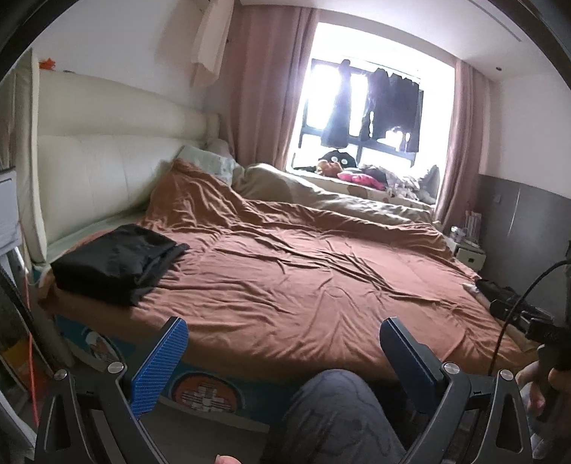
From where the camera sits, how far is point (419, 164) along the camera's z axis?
89.31 inches

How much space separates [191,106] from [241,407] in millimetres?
1889

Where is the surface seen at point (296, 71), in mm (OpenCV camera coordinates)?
(100, -1319, 1551)

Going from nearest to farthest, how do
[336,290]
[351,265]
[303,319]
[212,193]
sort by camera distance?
[303,319] < [336,290] < [351,265] < [212,193]

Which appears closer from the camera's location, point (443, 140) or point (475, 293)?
point (475, 293)

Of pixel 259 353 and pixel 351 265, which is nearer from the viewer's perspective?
pixel 259 353

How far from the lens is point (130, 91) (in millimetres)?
778

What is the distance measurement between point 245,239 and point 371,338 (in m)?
0.602

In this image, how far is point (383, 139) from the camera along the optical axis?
7.414 feet

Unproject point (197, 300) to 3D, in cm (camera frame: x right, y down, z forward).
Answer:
(-19.1, 14.6, 45.8)

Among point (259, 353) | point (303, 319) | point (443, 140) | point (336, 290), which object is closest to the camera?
point (259, 353)

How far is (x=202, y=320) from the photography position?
396 millimetres

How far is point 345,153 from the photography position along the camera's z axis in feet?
7.906

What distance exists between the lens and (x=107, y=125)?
69.5 cm

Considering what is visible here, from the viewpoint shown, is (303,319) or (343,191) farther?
(343,191)

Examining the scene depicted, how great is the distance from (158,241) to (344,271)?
1.951ft

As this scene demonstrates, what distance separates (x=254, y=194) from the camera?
1.369 metres

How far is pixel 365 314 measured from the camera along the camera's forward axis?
1.670ft

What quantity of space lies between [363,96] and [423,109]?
73.0 cm

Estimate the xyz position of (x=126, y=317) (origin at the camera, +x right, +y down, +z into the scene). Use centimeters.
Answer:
(-31.3, 16.1, 34.9)

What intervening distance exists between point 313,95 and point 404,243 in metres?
1.921

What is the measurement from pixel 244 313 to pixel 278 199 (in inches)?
40.00

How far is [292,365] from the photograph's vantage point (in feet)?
1.123
